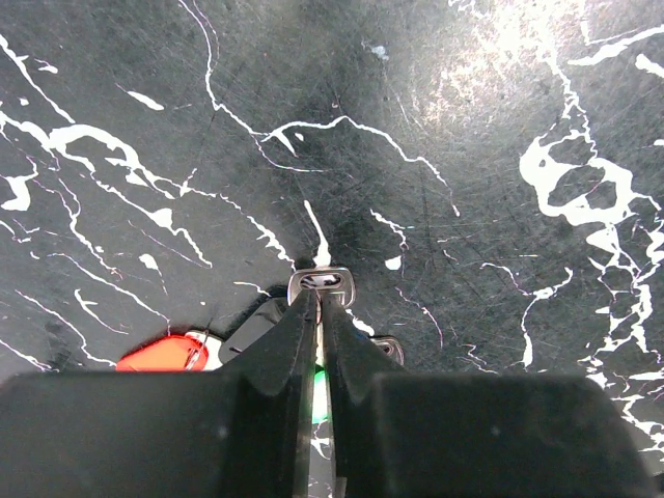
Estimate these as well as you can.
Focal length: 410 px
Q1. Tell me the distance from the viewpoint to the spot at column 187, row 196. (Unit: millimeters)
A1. Approximately 136 mm.

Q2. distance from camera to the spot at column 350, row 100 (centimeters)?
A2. Approximately 11.6 cm.

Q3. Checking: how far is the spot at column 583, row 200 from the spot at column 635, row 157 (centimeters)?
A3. Approximately 1.8 cm.

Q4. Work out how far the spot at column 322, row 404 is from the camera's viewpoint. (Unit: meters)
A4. Approximately 0.192 m.

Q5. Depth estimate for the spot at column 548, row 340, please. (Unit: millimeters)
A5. Approximately 163 mm.

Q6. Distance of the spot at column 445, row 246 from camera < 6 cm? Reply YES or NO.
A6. NO.

